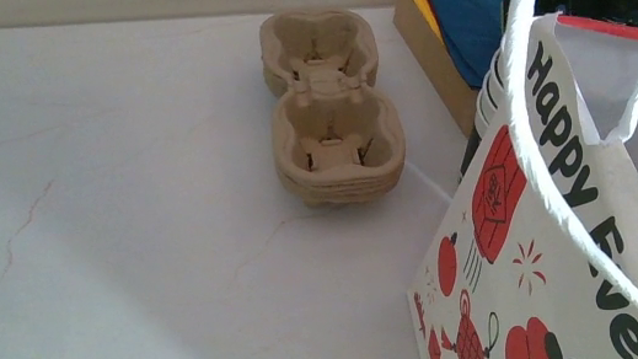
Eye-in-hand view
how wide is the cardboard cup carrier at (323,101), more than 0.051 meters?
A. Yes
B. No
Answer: A
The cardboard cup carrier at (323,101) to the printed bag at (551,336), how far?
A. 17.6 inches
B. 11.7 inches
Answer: B
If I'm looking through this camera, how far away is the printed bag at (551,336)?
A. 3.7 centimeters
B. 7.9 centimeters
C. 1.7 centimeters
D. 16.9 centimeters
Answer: D
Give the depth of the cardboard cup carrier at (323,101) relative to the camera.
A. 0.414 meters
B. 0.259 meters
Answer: A
